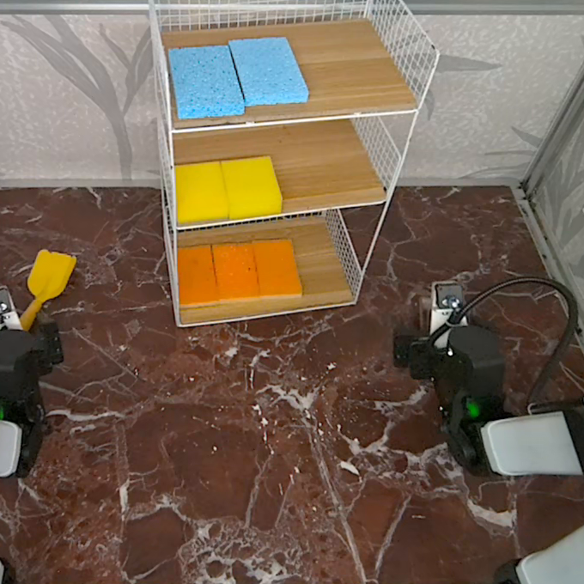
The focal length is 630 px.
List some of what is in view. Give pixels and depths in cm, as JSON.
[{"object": "beige orange scrub sponge", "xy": [206, 272], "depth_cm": 106.8}, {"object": "yellow toy shovel", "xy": [51, 275], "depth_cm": 109.2}, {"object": "white wire wooden shelf", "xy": [289, 102], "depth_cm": 74.2}]
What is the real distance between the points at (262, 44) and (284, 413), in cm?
52.7
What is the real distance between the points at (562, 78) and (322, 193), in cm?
56.0
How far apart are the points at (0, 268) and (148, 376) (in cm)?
34.6
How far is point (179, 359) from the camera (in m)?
1.00
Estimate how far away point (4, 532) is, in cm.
83.0
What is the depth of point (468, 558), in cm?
81.5
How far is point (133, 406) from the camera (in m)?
0.94
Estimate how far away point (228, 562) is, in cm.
80.8
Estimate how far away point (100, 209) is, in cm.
120.4
